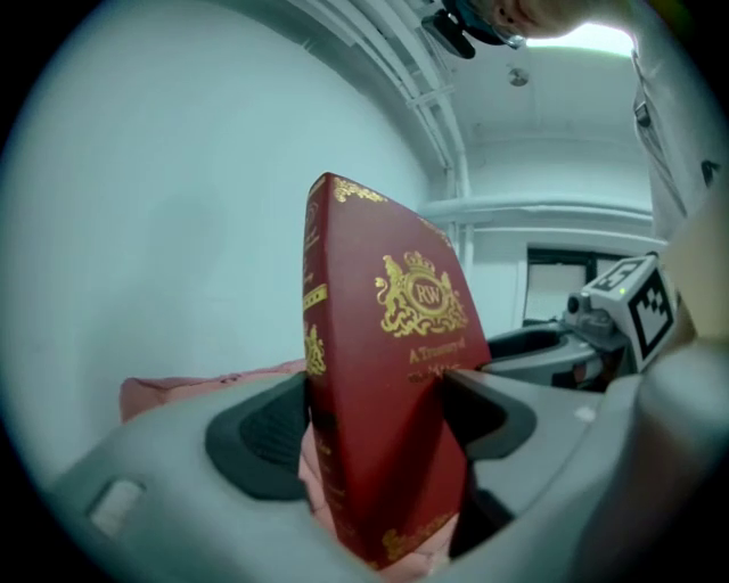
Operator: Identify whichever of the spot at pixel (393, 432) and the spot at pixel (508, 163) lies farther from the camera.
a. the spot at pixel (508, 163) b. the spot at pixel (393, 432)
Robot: a.
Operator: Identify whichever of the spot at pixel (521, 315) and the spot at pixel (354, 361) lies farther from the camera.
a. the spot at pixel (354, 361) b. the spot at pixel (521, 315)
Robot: b.
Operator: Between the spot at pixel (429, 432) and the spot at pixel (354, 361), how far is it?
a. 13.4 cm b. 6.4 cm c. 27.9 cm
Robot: b.
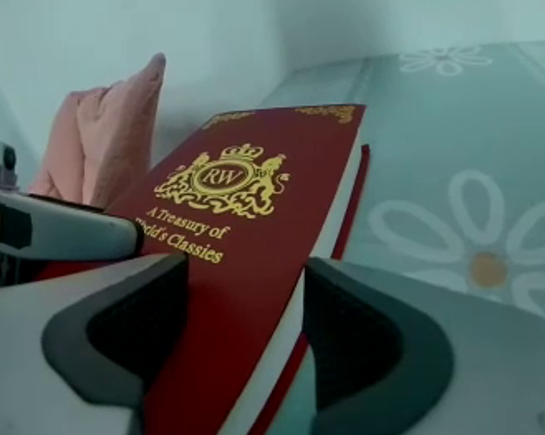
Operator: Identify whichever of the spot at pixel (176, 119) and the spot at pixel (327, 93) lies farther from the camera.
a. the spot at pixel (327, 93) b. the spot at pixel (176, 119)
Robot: b.
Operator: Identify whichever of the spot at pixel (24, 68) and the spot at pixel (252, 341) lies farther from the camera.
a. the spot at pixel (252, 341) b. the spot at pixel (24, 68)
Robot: b.
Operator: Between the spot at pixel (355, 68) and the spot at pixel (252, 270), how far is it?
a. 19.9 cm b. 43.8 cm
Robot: b.
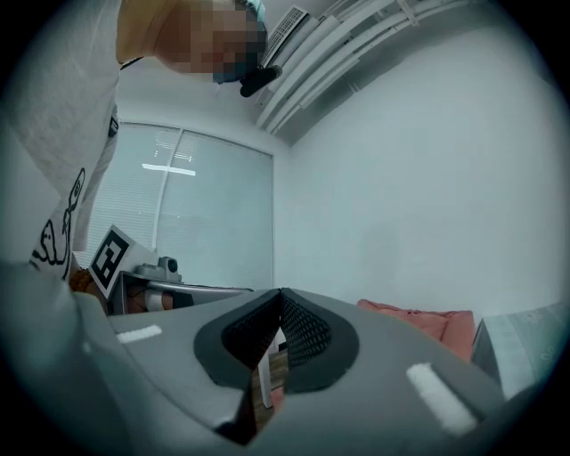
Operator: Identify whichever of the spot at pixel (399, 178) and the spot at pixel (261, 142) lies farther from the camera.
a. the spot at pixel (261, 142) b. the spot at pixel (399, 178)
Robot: a.
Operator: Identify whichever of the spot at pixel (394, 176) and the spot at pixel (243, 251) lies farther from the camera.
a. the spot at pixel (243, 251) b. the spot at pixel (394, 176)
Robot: a.
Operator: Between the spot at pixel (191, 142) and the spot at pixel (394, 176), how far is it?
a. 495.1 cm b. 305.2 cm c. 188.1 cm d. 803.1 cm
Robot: c.
